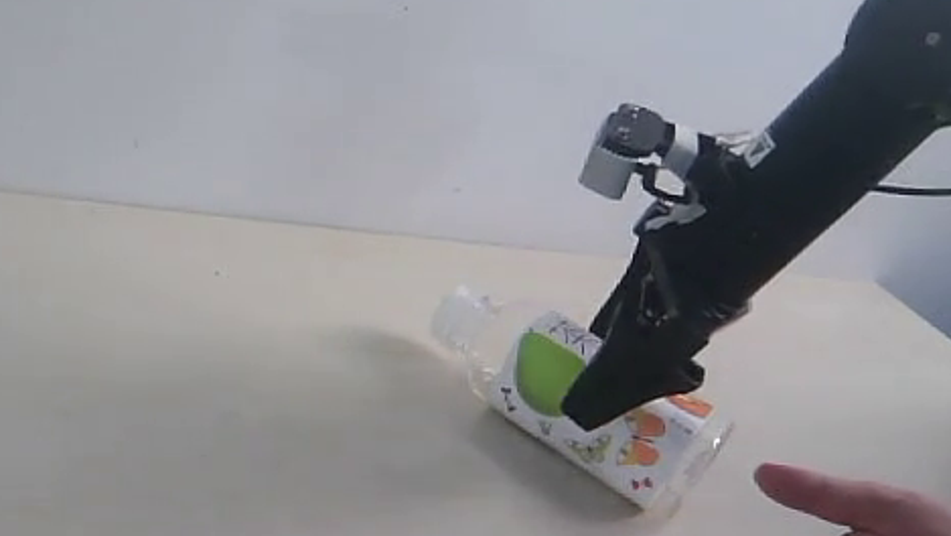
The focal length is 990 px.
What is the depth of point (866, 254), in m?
1.00
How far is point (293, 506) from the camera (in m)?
0.47
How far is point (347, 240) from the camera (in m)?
0.72
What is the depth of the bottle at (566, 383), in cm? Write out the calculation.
True span ≈ 19.0 cm
Opposite edges: (444, 301), (702, 474)
Span in pixels = √((702 − 444)² + (474 − 301)²) = 311 px
Distance = focal length × true span ÷ span in pixels = 990 × 19.0 ÷ 311 = 60.5 cm
